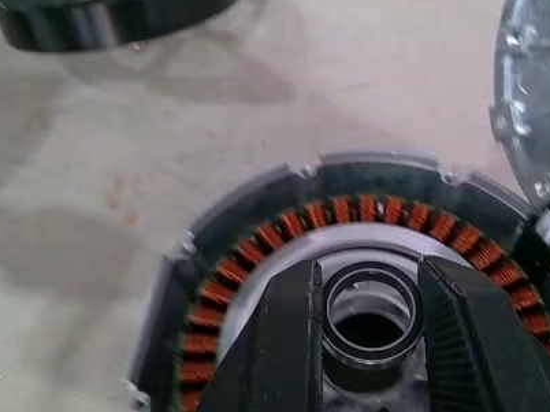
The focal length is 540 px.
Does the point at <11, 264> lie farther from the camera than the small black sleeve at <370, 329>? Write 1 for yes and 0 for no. 1
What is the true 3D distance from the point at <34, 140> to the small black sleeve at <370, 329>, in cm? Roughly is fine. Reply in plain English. Measured point to point, the point at <34, 140> and the small black sleeve at <370, 329> are 13 centimetres apart.
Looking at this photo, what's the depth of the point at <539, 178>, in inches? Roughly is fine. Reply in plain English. The depth of the point at <539, 178> is 4 inches.
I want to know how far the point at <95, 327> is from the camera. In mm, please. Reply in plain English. The point at <95, 327> has a depth from the camera of 140 millimetres.
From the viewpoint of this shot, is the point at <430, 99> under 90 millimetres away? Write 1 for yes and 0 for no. 0
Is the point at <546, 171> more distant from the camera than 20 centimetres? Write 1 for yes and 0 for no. 0
